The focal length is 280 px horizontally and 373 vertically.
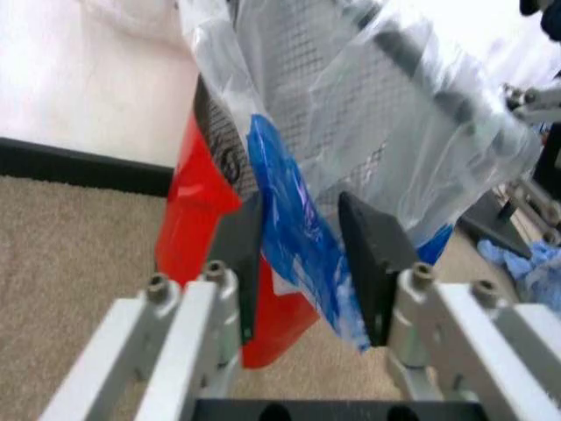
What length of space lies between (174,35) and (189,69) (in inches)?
1.73

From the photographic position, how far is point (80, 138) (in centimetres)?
42.0

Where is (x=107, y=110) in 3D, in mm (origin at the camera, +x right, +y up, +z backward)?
(-251, 113, -410)

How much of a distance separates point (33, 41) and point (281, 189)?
38.0cm

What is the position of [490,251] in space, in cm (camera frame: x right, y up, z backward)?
(76.9, -9.9, -104.1)

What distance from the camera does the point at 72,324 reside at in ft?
1.149

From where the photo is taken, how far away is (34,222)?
396mm

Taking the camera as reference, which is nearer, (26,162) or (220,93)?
(220,93)

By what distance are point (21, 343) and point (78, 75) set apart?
0.253m

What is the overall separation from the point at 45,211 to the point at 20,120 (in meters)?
0.097

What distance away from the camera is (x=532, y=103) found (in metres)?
0.194

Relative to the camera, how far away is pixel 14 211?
39.2 centimetres

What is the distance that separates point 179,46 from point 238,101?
280mm

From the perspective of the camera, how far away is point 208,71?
16.2 cm

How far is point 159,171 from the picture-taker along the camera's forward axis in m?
0.487

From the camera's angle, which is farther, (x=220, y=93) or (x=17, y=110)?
(x=17, y=110)

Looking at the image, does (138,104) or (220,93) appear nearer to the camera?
(220,93)

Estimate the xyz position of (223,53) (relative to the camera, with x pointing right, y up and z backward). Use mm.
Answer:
(-32, 70, -163)

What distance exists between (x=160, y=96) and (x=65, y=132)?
0.459 feet

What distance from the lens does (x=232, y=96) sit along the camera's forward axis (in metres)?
0.162

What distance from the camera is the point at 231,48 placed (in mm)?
163
